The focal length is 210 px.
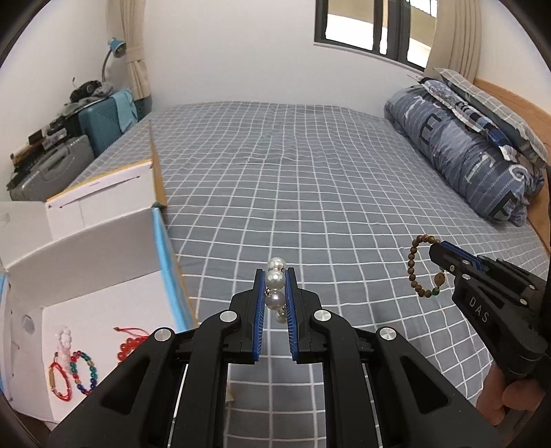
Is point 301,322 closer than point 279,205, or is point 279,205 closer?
point 301,322

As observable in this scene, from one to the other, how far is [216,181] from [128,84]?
3.243ft

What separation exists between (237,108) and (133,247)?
3.097 ft

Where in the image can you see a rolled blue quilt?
(465,155)

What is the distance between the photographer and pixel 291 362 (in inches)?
8.59

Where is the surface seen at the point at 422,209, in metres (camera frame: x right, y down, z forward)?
(0.408, -0.047, 0.478)

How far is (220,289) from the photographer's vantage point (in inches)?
11.40

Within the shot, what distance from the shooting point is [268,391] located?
0.190 m

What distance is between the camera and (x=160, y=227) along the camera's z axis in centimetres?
21.4

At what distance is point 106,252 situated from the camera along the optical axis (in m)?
0.229

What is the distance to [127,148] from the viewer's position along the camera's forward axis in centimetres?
69.7

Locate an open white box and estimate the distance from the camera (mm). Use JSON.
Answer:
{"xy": [103, 248], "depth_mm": 223}

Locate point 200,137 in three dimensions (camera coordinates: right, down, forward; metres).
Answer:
(-0.297, -0.359, 0.765)

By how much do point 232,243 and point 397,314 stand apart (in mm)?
294

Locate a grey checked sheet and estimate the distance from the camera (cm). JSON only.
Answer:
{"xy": [310, 179], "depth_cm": 55.3}

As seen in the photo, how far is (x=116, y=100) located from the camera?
2.362ft

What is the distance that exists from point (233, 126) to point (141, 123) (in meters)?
0.548

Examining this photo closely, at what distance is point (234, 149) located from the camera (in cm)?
68.6

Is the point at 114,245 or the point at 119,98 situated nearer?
the point at 114,245

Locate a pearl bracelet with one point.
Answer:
(274, 299)

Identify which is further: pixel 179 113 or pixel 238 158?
pixel 179 113
